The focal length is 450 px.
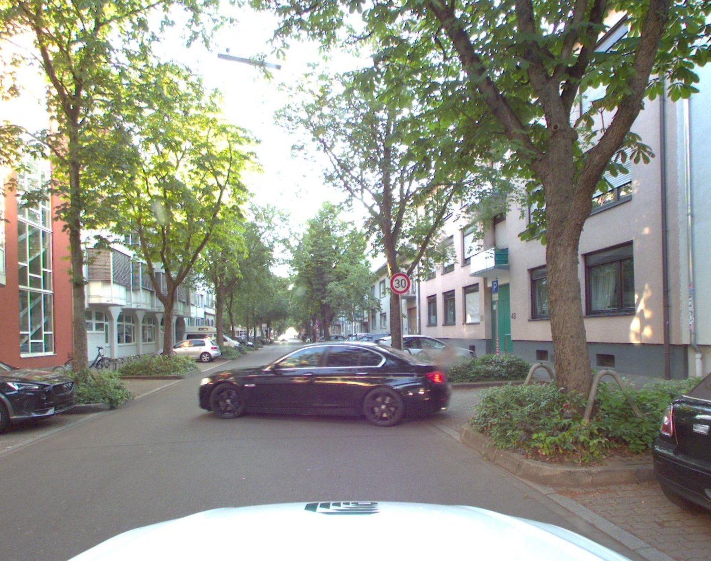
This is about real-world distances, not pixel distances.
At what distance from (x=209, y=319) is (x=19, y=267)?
40049 mm

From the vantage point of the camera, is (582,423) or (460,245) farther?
(460,245)

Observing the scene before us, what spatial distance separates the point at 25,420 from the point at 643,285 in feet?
46.3

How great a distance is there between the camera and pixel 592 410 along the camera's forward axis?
5.67m

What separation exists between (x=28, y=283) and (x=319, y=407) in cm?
1727

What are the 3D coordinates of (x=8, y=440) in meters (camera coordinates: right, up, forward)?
(-5.69, -2.57, 6.80)

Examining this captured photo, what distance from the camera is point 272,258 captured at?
36.5m

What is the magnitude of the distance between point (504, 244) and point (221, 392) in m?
15.9

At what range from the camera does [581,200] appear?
5093 mm

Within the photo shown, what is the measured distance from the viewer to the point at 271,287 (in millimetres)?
43352

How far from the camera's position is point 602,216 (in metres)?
13.5

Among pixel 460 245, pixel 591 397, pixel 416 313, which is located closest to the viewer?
pixel 591 397

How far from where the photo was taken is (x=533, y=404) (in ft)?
17.3

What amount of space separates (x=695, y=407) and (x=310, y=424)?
540 centimetres

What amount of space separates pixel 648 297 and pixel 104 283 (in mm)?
24044

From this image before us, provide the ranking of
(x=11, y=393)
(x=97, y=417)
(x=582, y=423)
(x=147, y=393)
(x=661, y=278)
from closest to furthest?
(x=582, y=423)
(x=11, y=393)
(x=97, y=417)
(x=661, y=278)
(x=147, y=393)

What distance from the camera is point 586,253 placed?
1436 cm

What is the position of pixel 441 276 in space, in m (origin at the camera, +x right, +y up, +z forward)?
(5.07, 0.13, 27.39)

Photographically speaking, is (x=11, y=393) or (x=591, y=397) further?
(x=11, y=393)

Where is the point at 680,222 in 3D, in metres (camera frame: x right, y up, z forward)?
(7.44, 1.26, 10.92)

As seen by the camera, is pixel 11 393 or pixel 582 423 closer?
pixel 582 423

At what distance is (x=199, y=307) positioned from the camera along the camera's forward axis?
171 feet

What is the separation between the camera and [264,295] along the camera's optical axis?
42.6 meters
